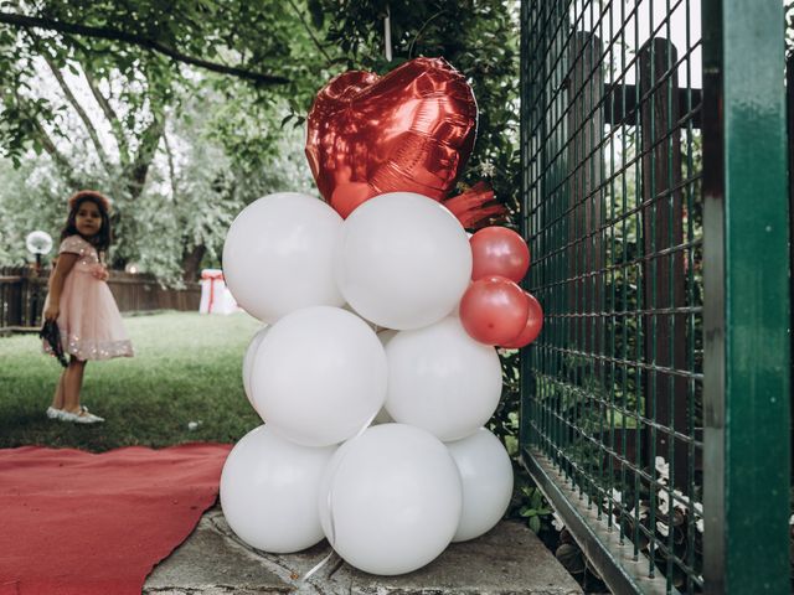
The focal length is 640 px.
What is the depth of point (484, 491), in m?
1.817
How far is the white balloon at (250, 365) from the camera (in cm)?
197.9
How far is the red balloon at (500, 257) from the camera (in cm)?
182.0
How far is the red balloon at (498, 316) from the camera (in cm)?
166.3
